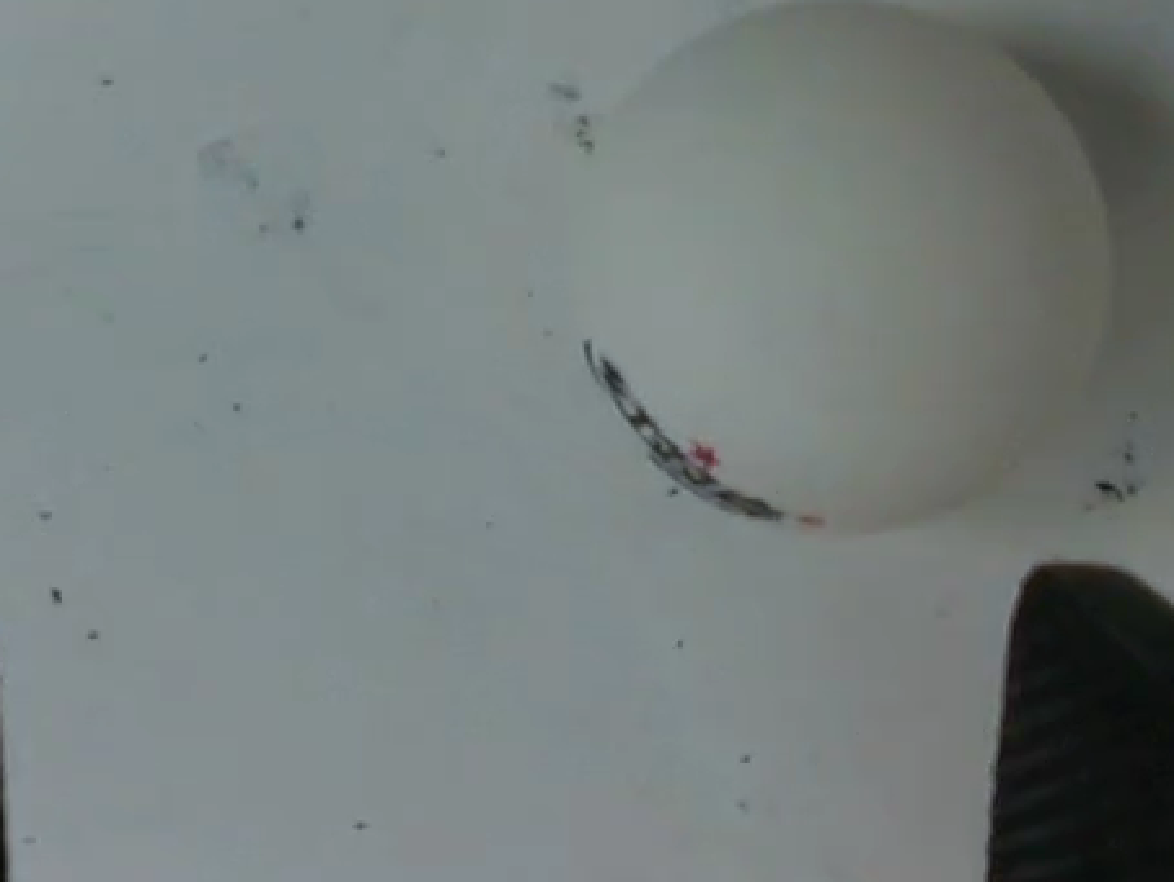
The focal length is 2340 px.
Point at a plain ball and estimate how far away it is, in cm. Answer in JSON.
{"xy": [839, 208], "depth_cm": 16.3}
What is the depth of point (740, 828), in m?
0.203
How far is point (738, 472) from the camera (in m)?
0.168
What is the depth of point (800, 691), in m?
0.202
